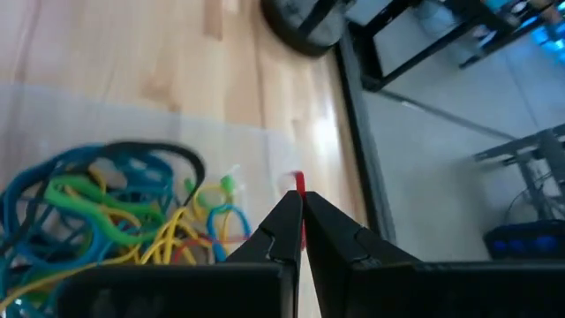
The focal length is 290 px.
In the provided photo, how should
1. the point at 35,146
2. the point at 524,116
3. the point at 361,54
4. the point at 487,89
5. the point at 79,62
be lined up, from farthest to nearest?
the point at 524,116
the point at 487,89
the point at 361,54
the point at 79,62
the point at 35,146

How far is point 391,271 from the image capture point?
0.048 meters

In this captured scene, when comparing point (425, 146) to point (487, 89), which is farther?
point (487, 89)

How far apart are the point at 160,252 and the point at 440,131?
2.595 metres

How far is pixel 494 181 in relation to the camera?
2.539 metres

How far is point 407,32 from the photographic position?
8.397ft

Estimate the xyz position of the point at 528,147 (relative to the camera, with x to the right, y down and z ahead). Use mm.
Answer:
(2040, -89, 2345)

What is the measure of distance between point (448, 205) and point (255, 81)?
213.4cm

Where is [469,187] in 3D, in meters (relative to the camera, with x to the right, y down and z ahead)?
(1.497, 0.237, 2.268)

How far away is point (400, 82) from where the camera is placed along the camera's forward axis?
2.246m

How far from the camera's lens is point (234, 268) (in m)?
0.034

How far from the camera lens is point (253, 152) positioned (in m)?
0.306

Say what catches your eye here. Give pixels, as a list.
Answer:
- red rubber band (300, 184)

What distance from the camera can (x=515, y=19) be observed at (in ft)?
4.363

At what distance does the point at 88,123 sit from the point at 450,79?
3.196 meters

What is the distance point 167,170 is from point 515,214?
3.069 meters

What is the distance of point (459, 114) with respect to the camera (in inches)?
101.95

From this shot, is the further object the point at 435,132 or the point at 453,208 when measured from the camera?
the point at 435,132
